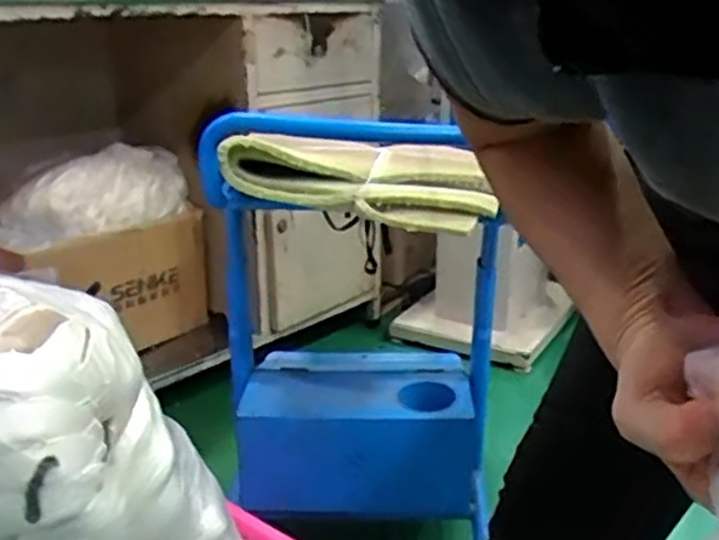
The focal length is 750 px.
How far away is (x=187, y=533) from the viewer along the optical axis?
0.735m

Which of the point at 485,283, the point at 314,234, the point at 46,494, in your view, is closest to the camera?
the point at 46,494

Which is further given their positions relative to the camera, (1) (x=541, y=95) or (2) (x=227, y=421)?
(2) (x=227, y=421)

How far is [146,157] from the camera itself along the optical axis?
5.369 feet

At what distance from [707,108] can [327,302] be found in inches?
56.86

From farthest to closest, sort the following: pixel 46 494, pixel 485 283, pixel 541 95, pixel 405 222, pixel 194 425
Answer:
pixel 194 425
pixel 485 283
pixel 405 222
pixel 46 494
pixel 541 95

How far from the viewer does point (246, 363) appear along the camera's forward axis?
1081 mm

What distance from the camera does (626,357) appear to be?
346 mm

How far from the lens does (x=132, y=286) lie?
4.897 ft

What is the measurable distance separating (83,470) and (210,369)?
0.885 m

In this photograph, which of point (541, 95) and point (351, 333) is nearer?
point (541, 95)

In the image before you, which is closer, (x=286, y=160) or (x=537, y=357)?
(x=286, y=160)

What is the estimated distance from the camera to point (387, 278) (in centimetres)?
184.1

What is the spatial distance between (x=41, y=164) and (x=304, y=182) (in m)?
0.796

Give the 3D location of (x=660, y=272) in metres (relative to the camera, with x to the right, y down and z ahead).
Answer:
(0.154, 0.001, 0.378)

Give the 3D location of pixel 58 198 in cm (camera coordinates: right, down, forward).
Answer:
(-56.6, -13.5, 145.9)

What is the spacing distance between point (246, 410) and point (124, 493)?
0.383m

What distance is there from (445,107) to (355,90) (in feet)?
0.783

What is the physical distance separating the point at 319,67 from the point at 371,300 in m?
0.550

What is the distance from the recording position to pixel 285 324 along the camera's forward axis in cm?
159.7

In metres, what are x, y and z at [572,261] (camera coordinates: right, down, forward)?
(0.120, -0.005, 0.418)

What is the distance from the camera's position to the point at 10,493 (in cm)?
55.2

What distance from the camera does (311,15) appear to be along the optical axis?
1.623 metres
